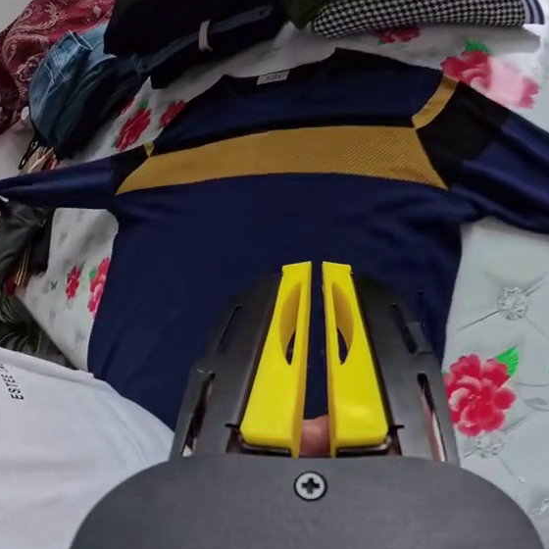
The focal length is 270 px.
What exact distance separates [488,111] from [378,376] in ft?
1.095

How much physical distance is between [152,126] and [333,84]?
0.393m

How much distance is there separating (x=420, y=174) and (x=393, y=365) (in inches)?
9.36

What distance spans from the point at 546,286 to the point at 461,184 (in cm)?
12.7

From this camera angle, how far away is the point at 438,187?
0.745ft

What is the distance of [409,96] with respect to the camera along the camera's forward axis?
0.264m

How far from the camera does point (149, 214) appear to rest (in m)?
0.406

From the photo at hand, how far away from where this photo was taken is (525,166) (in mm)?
190

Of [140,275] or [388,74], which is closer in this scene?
[388,74]

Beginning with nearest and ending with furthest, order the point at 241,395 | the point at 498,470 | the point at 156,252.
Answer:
the point at 241,395 → the point at 498,470 → the point at 156,252

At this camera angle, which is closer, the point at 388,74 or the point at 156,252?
the point at 388,74

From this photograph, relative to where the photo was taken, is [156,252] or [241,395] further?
[156,252]

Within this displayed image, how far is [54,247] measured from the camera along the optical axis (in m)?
0.613

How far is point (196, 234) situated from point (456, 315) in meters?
0.308

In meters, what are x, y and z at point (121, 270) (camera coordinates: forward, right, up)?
(0.412, -0.251, 0.007)

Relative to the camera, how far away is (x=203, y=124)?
0.407 metres

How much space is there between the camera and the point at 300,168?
0.304 meters

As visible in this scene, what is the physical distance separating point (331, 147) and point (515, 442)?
357 mm

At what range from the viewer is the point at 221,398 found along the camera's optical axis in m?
0.068

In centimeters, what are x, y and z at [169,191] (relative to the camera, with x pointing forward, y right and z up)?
(39.6, -16.4, 12.6)

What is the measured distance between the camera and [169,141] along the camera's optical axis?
434 mm

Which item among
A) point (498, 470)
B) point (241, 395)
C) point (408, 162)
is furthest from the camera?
point (408, 162)

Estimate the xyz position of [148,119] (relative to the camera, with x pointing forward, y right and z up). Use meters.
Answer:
(0.527, -0.289, 0.344)
